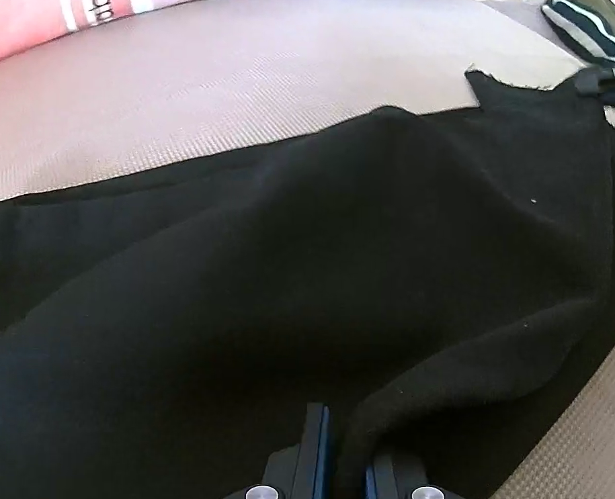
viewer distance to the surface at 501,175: 23 cm.
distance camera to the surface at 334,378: 14 cm.
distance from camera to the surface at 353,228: 18 cm.
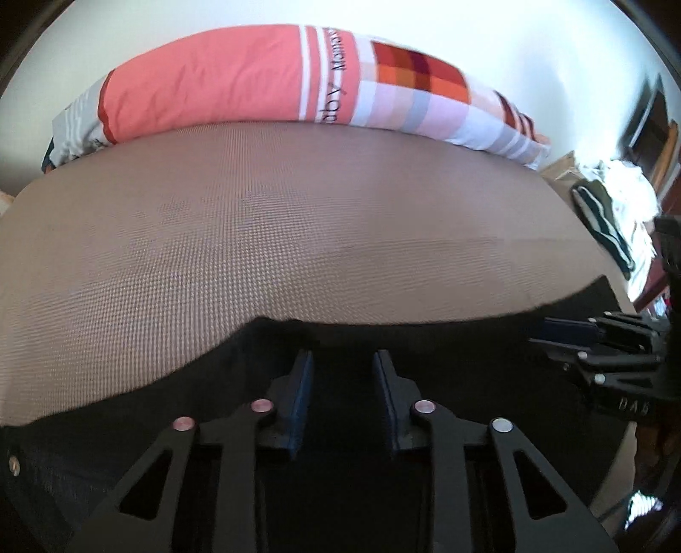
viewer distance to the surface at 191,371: 11 cm.
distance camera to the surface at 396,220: 22 cm.
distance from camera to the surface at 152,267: 15 cm.
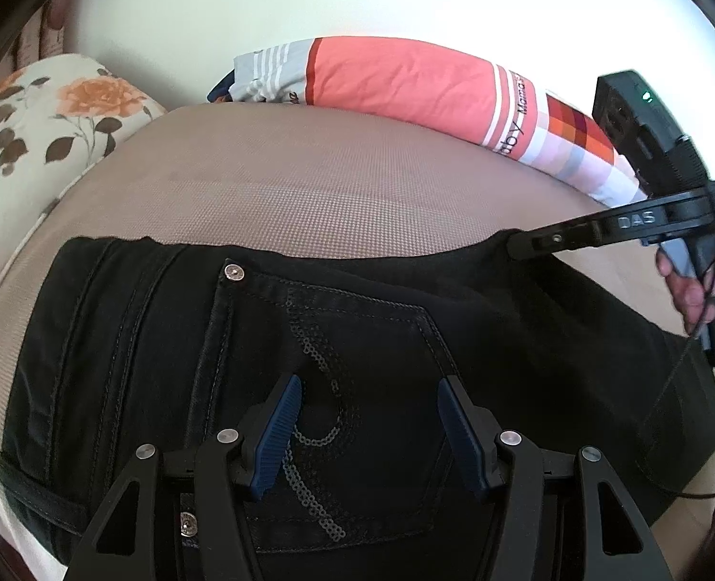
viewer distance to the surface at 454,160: 34 cm.
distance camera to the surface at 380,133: 35 cm.
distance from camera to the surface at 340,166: 27 cm.
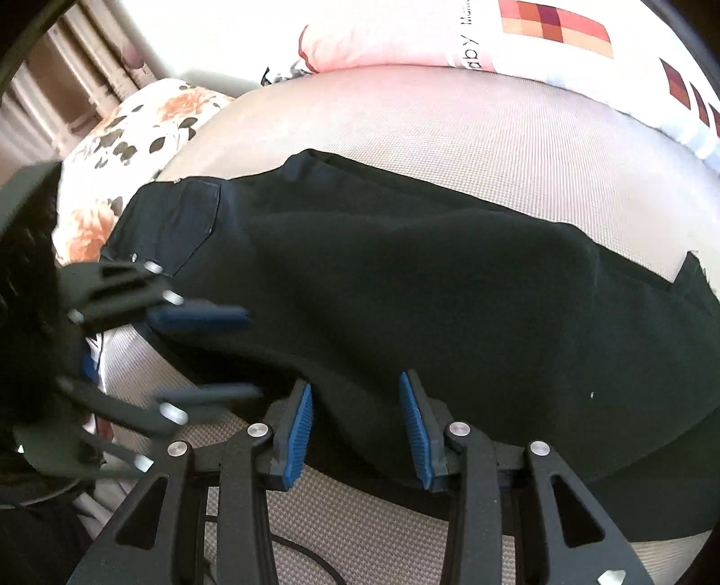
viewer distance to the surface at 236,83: 58 cm.
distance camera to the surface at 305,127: 30 cm.
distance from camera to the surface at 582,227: 15 cm.
